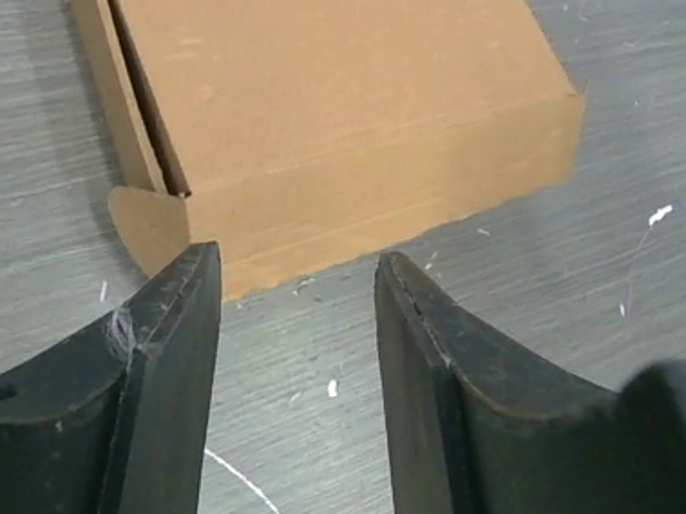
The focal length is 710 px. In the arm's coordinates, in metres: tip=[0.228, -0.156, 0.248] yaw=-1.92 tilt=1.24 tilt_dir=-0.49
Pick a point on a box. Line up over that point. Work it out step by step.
Box: pixel (330, 78)
Spot straight below the gripper: (108, 344)
Gap right in the image ≈ 0.087 m
Gap up in the image ≈ 0.132 m
Image right, in the arm's axes = (cos(yaw), sin(yaw)) = (cos(-1.92), sin(-1.92)) = (-0.342, -0.940)
Image up, in the arm's axes = (-sin(yaw), cos(yaw)) = (0.940, -0.342)
Move = gap right × image right + gap up × image up = 0.087 × (-0.342, -0.940) + 0.132 × (0.940, -0.342) = (0.094, -0.127) m
New position = tip + move = (0.228, -0.156) + (0.094, -0.127) = (0.322, -0.283) m
Length of the move = √(0.094² + (-0.127)²) = 0.158 m
Lined up before moving (within 0.02 m)? 0.158 ≥ 0.02, so no
